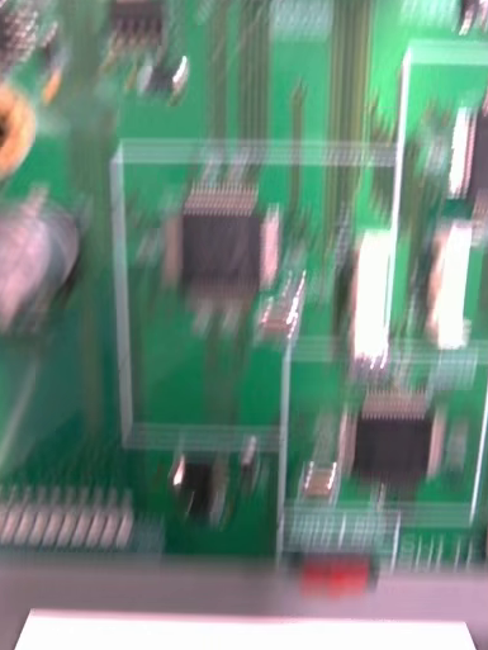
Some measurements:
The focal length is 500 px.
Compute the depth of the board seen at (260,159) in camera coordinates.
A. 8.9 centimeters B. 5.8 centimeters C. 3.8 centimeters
B.
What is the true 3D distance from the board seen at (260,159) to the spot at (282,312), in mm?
19 millimeters.
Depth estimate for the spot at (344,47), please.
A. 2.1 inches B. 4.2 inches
A.
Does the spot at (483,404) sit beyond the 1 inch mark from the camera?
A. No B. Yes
B.
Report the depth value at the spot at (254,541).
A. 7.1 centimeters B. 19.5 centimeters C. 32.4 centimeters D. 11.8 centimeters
A.
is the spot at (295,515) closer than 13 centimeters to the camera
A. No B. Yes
B.
